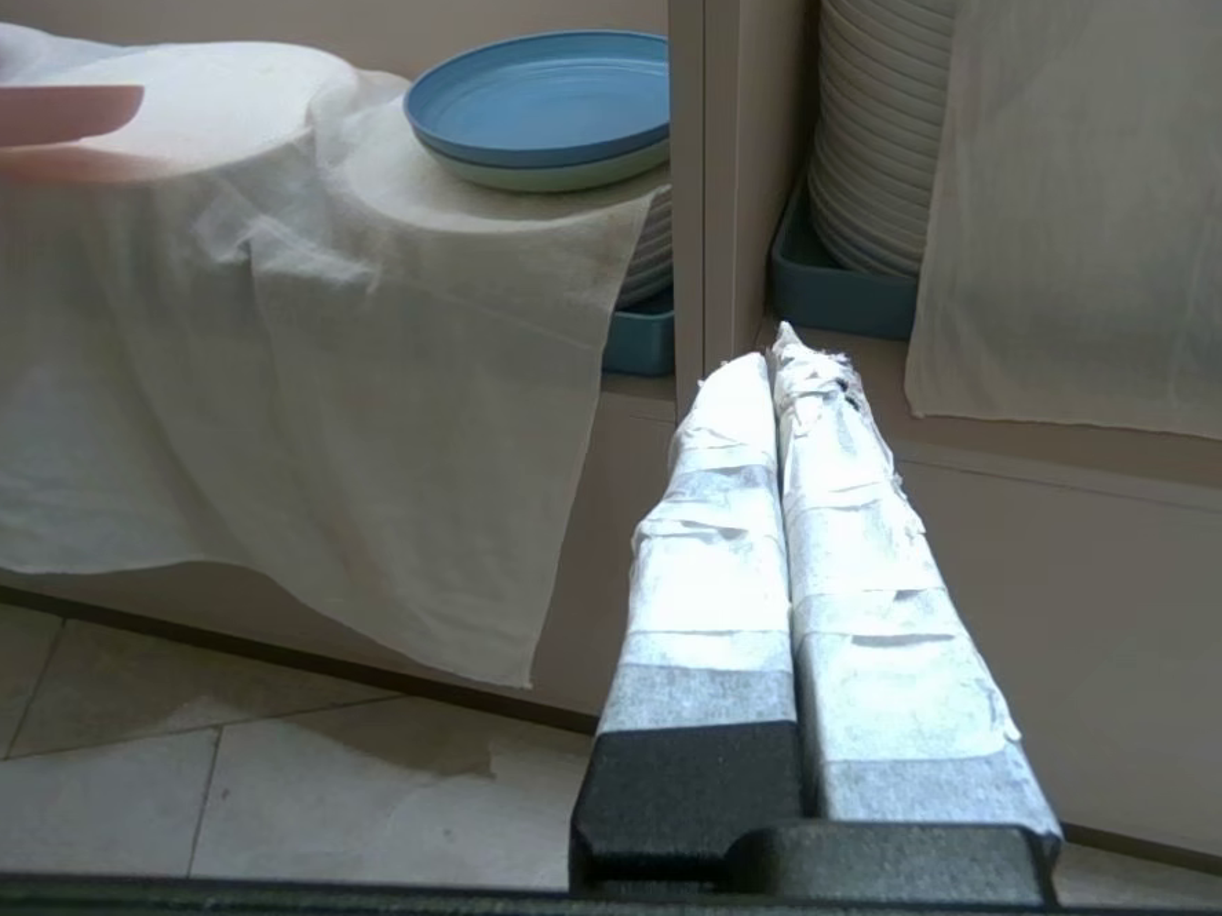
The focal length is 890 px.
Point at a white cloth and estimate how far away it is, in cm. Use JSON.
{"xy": [208, 342], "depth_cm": 53.3}
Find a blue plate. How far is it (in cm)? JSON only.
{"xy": [546, 101], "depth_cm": 57.8}
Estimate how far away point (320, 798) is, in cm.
73.3
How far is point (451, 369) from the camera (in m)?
0.504
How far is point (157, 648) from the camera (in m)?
0.841
